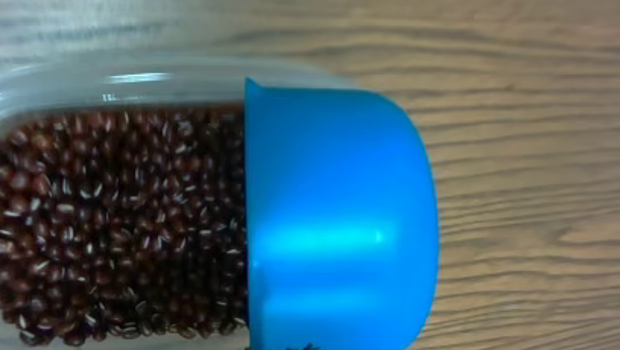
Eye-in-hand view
I want the one farther from the camera, the spot at (37, 264) or the spot at (151, 338). The spot at (151, 338)
How much more distant than the spot at (125, 172) is the spot at (526, 46)? Approximately 4.6 in
From the camera, how far is the spot at (151, 302)? Approximately 7.2 in
Tell me how far into the scene the spot at (157, 190) sits, measured from the camera. Approximately 7.0 in
Is the spot at (90, 47) nearer than 10 in to the camera or not? (yes/no) Yes
